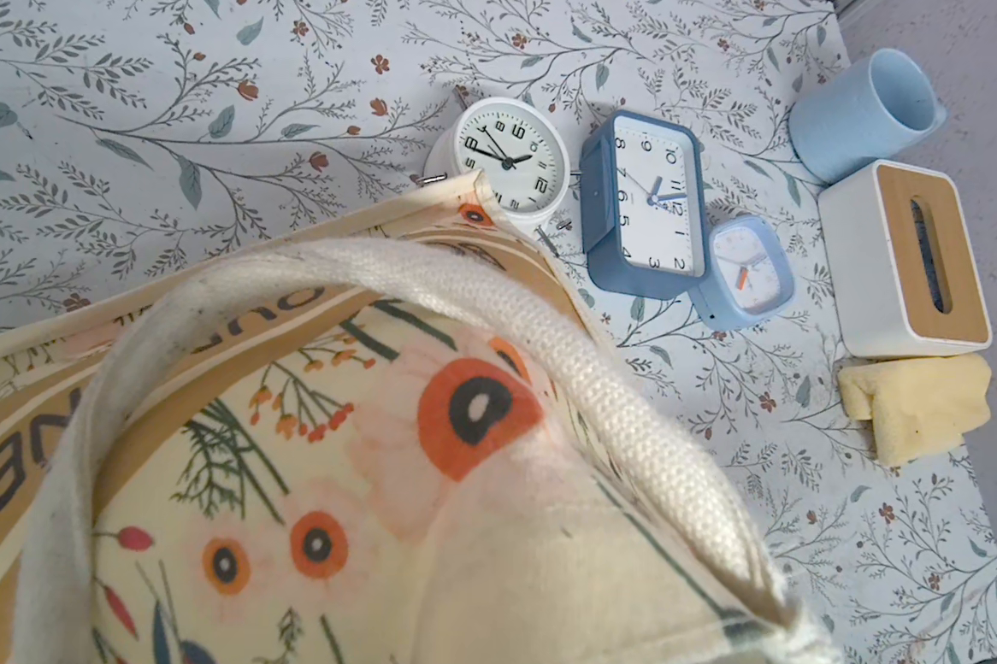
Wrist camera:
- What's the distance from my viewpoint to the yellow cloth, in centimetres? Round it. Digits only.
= 57
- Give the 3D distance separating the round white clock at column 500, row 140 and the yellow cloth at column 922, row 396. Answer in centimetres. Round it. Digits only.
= 49
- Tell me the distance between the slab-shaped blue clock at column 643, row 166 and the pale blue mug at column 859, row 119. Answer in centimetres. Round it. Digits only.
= 25
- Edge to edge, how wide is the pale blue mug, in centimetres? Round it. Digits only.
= 9
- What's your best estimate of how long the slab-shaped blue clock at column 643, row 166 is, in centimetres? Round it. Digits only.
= 15
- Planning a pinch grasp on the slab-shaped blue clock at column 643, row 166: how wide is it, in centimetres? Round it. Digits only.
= 11
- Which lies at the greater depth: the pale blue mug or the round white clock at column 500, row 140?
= pale blue mug
